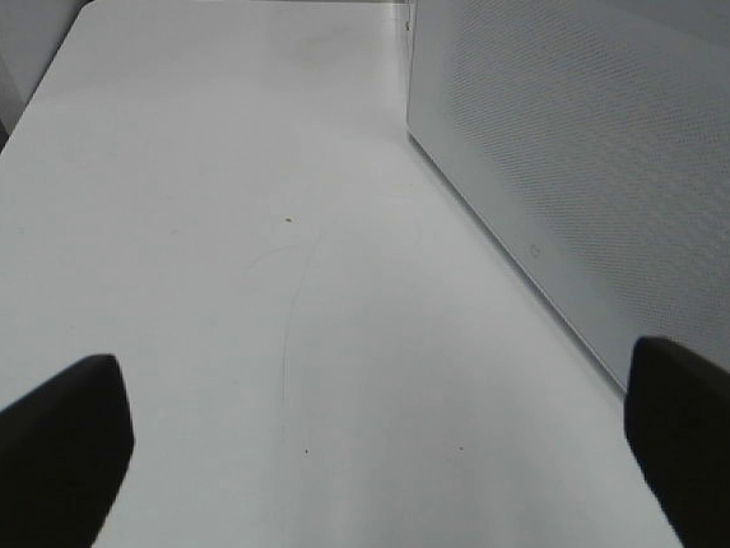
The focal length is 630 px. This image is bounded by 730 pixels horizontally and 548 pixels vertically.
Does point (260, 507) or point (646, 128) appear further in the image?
point (260, 507)

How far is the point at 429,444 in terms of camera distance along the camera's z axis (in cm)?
37.8

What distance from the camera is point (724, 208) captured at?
11.10 inches

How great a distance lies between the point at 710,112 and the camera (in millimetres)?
270

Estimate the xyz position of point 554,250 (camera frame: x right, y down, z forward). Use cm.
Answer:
(12.6, -1.6, 41.5)

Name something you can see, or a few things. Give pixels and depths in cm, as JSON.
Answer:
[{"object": "tabletop", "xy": [229, 224], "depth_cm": 49.3}]

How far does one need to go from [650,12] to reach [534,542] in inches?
10.72

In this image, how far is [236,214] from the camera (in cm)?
50.1

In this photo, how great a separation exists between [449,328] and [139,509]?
216mm

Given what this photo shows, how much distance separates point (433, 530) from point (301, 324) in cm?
15.7

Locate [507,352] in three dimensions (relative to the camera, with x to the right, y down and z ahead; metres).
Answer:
(0.095, 0.052, 0.419)

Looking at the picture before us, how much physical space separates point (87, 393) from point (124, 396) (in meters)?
0.017

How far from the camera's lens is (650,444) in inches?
4.50

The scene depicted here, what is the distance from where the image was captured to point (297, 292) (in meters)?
0.450

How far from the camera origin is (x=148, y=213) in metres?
0.502

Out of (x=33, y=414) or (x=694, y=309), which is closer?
(x=33, y=414)

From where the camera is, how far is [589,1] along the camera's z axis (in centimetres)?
31.1

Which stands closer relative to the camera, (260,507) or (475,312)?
(260,507)
